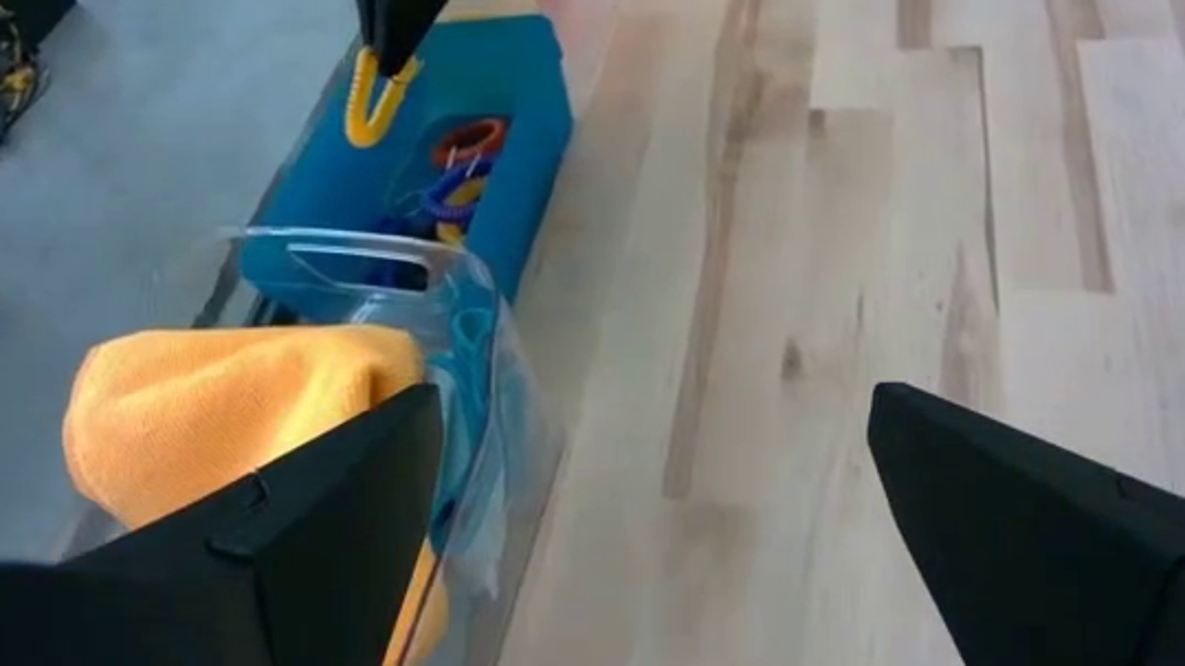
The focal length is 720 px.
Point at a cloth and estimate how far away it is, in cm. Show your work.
Position in the image: (196, 401)
Edges: (67, 463), (342, 325)
Apparent span = √((342 - 67)² + (463 - 325)²) = 308 px
Actual span ≈ 11.9 cm
Distance = focal length · actual span / apparent span = 720 · 11.9 / 308 = 27.8 cm
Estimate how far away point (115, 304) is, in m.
1.827
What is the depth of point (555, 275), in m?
0.380
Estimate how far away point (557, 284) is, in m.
0.376
